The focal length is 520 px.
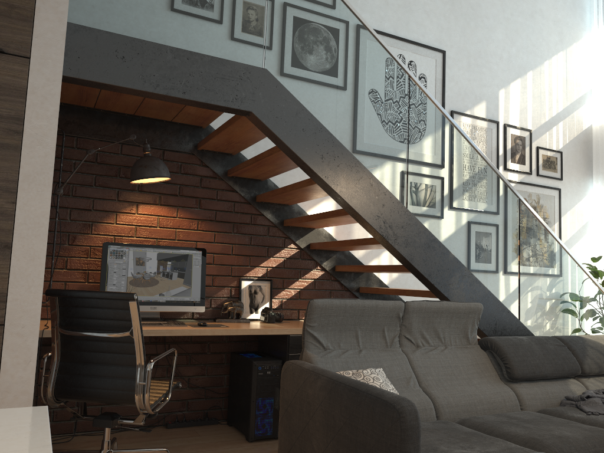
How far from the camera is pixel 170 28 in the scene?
2.79 m

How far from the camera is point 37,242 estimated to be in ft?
7.38

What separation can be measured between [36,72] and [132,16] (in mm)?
646

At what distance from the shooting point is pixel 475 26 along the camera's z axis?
5460 millimetres

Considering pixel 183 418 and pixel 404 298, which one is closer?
pixel 183 418

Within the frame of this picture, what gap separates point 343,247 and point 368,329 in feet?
3.38

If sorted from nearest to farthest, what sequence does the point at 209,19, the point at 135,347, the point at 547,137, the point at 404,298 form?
the point at 135,347, the point at 209,19, the point at 404,298, the point at 547,137

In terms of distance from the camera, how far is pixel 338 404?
2.27 m

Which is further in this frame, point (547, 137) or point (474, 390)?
point (547, 137)

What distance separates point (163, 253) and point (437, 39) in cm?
346

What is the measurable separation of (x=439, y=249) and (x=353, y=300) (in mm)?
840

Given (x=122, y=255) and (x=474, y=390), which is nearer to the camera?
(x=474, y=390)

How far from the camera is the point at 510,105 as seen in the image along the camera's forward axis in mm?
5612

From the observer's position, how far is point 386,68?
343 centimetres

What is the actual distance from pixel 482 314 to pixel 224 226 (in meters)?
1.99

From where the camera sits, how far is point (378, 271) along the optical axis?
3911mm

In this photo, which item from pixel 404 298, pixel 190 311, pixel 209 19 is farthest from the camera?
pixel 404 298

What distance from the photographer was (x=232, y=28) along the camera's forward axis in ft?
9.68

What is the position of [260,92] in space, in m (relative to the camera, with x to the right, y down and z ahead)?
(-0.23, -0.75, 2.95)

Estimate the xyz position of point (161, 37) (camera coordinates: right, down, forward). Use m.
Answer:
(-0.74, -1.00, 2.76)

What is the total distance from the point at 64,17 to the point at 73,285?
185 centimetres

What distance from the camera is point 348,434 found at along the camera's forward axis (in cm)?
218

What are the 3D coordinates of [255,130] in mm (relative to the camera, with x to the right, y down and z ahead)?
(-302, -624, 3407)
